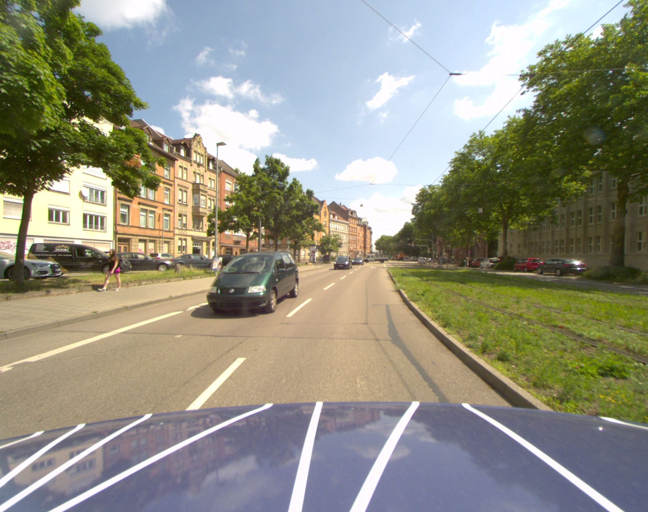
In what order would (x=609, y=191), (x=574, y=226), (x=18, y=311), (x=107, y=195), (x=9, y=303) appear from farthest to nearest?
(x=574, y=226), (x=609, y=191), (x=107, y=195), (x=9, y=303), (x=18, y=311)

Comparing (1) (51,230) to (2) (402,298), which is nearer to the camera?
(2) (402,298)

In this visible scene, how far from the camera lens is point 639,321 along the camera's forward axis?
652 cm

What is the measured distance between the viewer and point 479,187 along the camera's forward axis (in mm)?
33167

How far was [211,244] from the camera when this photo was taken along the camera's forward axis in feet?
155

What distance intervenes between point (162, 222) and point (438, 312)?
128 ft

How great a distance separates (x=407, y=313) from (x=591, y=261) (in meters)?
39.4

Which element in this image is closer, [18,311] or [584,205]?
[18,311]

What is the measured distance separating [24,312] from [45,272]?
598cm

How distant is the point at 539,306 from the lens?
335 inches

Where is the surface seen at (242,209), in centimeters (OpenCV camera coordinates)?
(-645, -364, 2228)

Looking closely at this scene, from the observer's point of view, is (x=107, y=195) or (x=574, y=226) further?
(x=574, y=226)

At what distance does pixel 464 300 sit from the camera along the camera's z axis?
30.9 feet

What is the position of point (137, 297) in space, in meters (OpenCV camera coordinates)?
(-6.94, 1.56, 10.46)

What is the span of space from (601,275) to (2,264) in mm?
32417

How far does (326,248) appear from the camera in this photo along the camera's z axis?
60727 mm

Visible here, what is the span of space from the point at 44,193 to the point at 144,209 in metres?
27.2

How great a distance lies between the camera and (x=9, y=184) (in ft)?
29.1

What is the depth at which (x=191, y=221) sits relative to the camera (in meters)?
42.6

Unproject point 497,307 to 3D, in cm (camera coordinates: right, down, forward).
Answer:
(494, 146, 818)

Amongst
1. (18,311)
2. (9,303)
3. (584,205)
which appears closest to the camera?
(18,311)

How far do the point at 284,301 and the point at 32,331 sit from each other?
6618 mm

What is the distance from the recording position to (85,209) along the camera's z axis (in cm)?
2701
